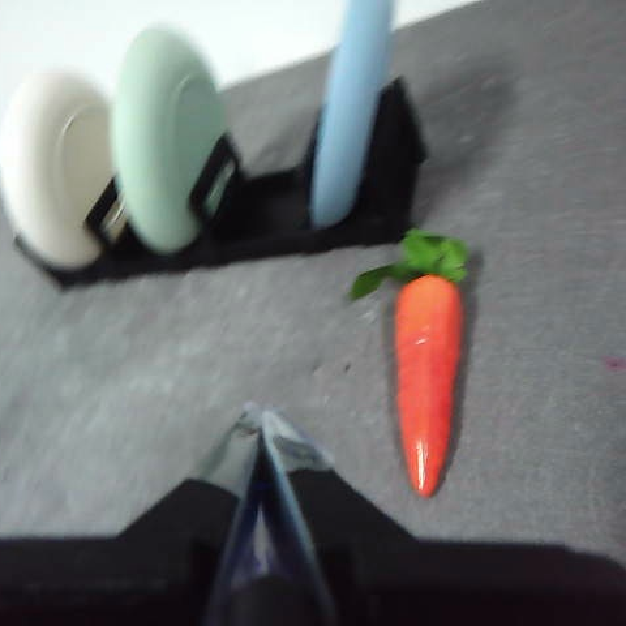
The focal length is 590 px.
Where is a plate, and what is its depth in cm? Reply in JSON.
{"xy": [168, 118], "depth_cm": 45.0}
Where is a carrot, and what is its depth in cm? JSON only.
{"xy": [429, 307], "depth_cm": 36.6}
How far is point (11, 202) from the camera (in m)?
0.502
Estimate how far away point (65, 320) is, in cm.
61.0
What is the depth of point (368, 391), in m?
0.387
